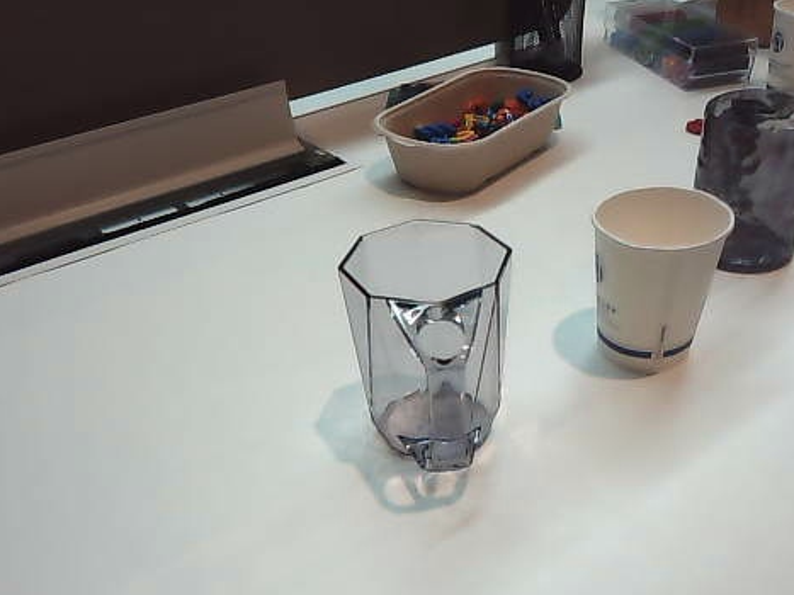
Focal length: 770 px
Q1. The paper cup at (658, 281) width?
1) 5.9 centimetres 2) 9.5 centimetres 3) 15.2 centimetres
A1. 1) 5.9 centimetres

